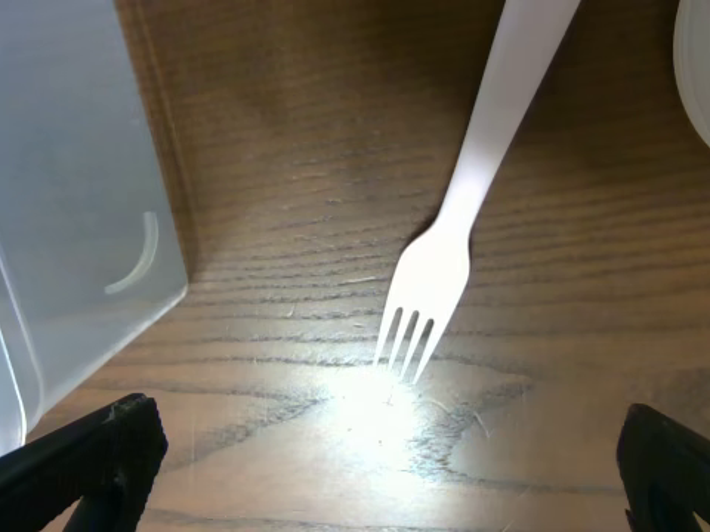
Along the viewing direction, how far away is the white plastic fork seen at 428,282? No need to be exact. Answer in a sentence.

The white plastic fork seen at 428,282 sits 0.17 m from the camera.

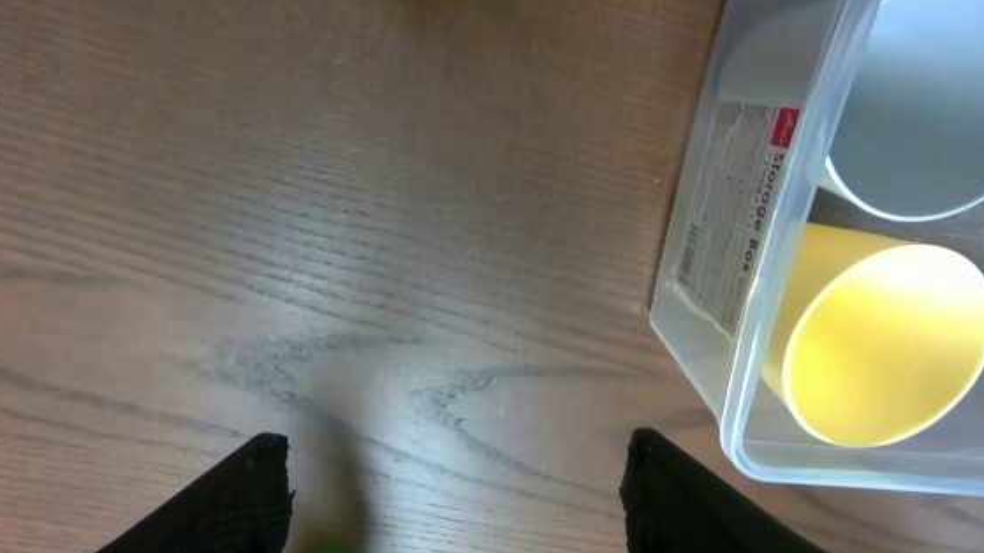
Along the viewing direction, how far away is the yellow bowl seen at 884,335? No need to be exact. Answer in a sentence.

The yellow bowl seen at 884,335 sits 0.22 m from the camera.

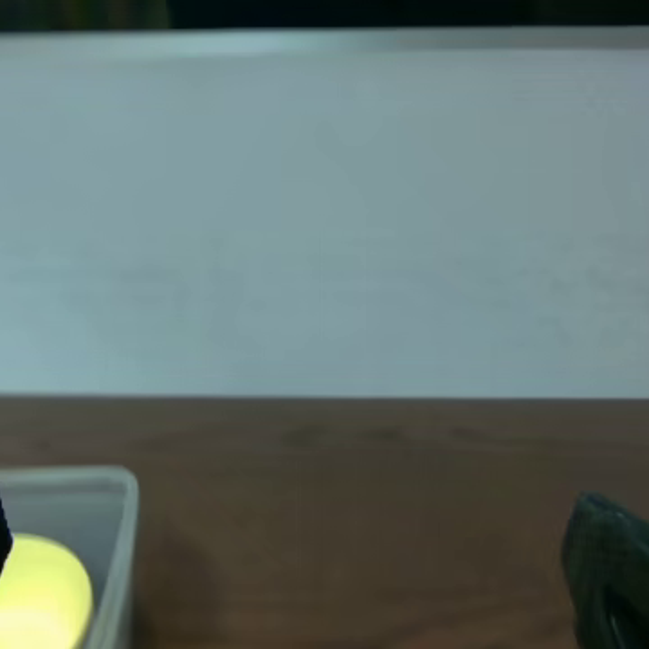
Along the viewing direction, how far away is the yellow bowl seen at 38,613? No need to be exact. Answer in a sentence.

The yellow bowl seen at 38,613 sits 0.32 m from the camera.

